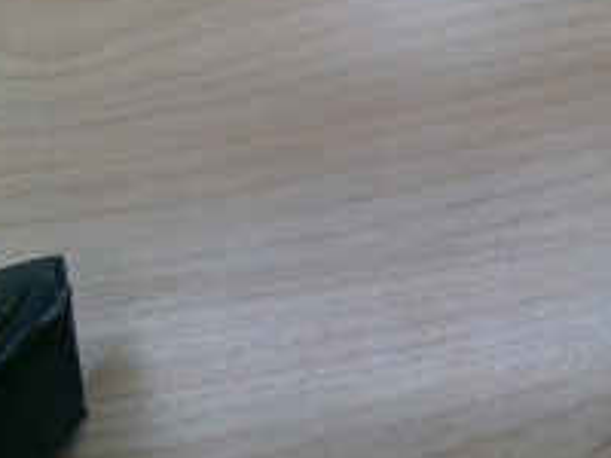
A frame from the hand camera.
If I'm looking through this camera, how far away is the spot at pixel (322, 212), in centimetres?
Estimated at 11 cm.

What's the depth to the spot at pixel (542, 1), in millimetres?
I'd estimate 128 mm.

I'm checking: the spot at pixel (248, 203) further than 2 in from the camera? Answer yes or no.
yes

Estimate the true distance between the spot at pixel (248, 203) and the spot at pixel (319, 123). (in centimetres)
About 2 cm, straight-line.

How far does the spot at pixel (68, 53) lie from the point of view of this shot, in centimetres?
It's about 13 cm away.

